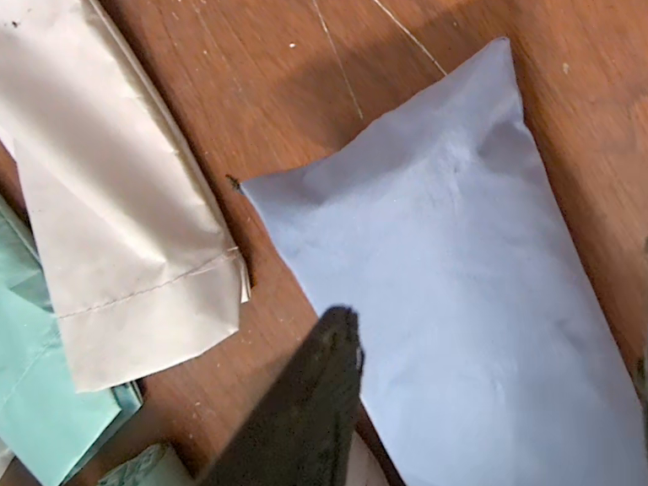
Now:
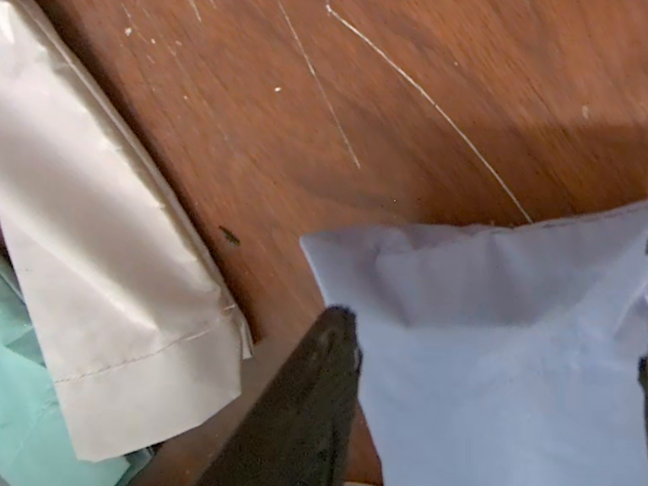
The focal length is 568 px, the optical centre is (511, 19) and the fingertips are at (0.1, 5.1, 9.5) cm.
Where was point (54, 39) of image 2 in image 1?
out of view
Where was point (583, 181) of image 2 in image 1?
[561, 130]
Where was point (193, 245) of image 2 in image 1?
[201, 190]
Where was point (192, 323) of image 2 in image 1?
[198, 260]
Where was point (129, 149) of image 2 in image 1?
[148, 97]
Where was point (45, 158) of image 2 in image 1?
[69, 102]
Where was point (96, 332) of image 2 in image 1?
[105, 267]
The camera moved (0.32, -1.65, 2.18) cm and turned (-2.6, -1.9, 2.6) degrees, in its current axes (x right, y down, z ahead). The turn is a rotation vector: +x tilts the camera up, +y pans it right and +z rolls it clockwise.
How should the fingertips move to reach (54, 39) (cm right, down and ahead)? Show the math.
Same point in image 1: out of view, so can't triangulate
Depth by eye: about 17.3 cm
Right of the camera = (x - centre x) * depth / focal length = (54 - 511) * 17.3 / 568 = -13.9 cm
Down from the camera = (y - centre y) * depth / focal length = (39 - 19) * 17.3 / 568 = 0.6 cm
From the fingertips = (right, down, depth) - fingertips = (-13.9, 0.6, 17.3) - (0.1, 5.1, 9.5) = (-14.0, -4.5, 7.8) cm
Between the fingers? no
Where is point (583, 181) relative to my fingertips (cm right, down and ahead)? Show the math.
Same point in image 1: (561, 130)
Lens distortion: small
Without the rotation = (561, 130) rotated by (2.6, 1.9, -2.6) degrees = (584, 101)
Disparity in y = 101 - 181 = -80 px
Pixels from centre = 101 - 19 = 82 px
Depth = (focal length * move down - pixels from centre * move ahead) / disparity = (568 * (-1.65) - 82 * 2.18) / (-80) = (-937.2 - 178.76) / (-80) = -1115.96 / (-80) = 13.9 cm
Right of the camera: about 1.8 cm
Down from the camera: about 3.7 cm
From the fingertips = (right, down, depth) - fingertips = (1.8, 3.7, 13.9) - (0.1, 5.1, 9.5) = (1.7, -1.4, 4.4) cm
Between the fingers? no
